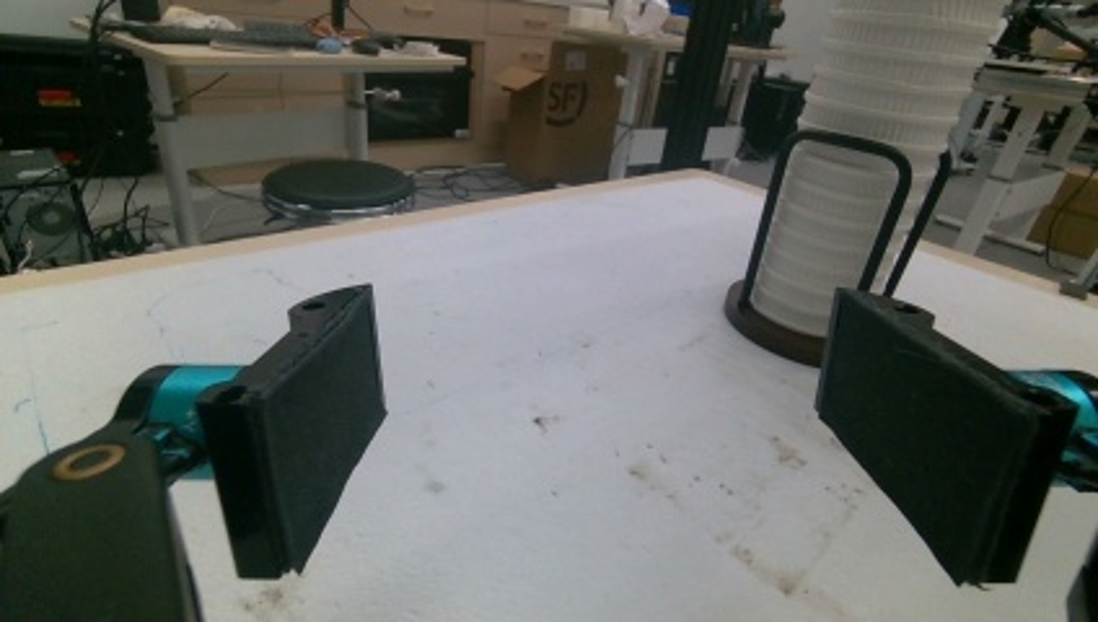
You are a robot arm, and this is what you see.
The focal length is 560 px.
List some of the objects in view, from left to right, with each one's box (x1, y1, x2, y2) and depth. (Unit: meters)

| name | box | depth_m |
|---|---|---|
| white desk | [0, 171, 1098, 622] | 0.263 |
| white desk | [106, 34, 464, 246] | 1.567 |
| black keyboard | [127, 21, 319, 49] | 1.399 |
| black round stool | [262, 161, 414, 220] | 1.140 |
| brown cardboard box | [495, 41, 624, 187] | 2.606 |
| white desk | [565, 26, 787, 179] | 2.311 |
| black metal cup holder | [725, 130, 950, 365] | 0.332 |
| white plastic cup stack | [751, 0, 1007, 337] | 0.277 |
| white desk | [953, 65, 1098, 254] | 2.283 |

